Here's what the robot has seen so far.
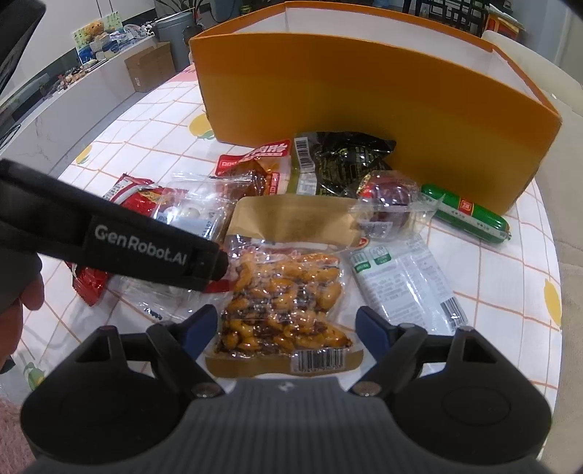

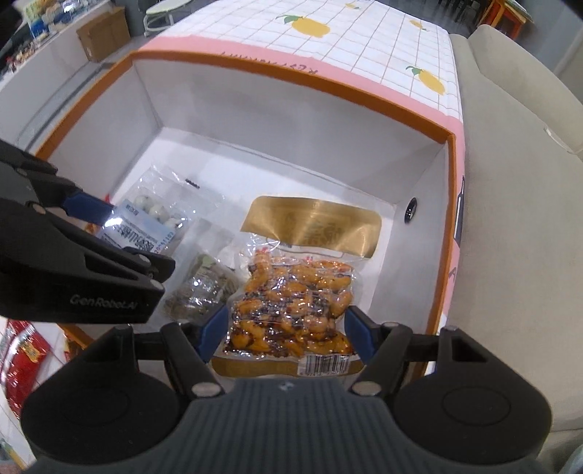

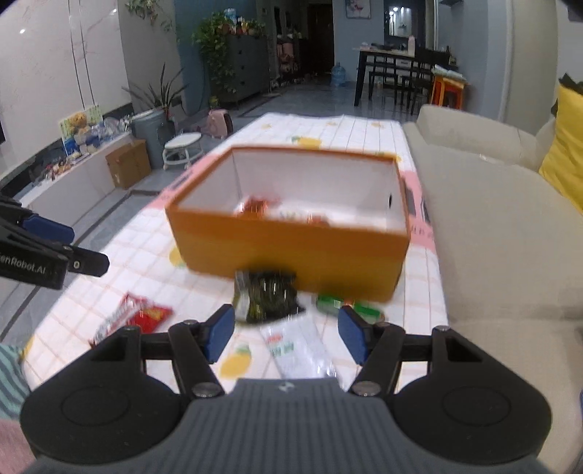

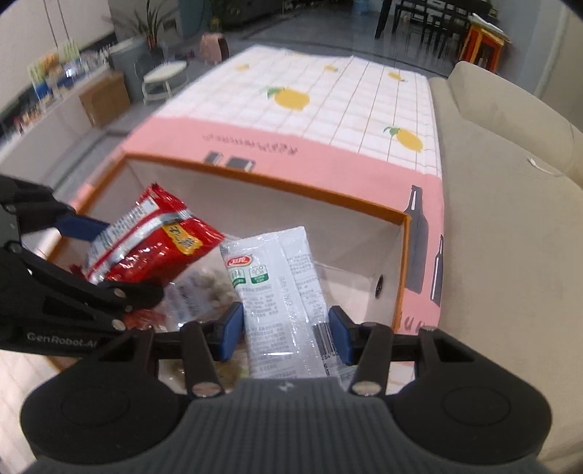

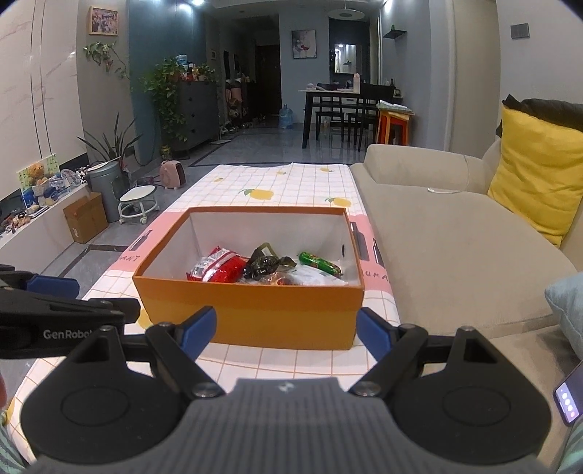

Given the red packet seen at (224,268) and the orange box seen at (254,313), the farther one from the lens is the red packet.
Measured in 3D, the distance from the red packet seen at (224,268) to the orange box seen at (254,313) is five inches.
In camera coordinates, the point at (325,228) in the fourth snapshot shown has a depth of nine inches.
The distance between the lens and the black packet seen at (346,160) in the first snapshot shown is seven inches.
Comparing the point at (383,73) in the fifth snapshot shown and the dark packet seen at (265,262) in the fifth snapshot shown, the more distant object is the point at (383,73) in the fifth snapshot shown.
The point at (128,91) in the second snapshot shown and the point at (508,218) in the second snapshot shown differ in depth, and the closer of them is the point at (128,91) in the second snapshot shown.
